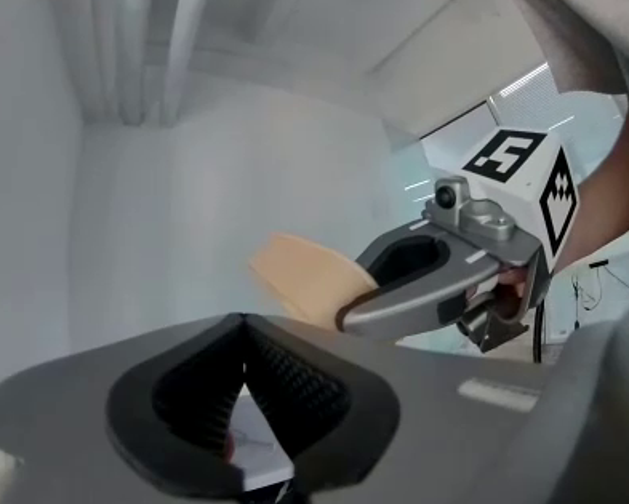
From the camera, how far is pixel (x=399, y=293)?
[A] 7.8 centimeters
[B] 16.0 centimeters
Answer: B
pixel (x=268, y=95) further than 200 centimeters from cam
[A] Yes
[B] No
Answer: B
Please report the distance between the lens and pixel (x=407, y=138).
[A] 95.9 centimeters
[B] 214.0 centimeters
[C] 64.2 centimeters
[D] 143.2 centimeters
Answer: B
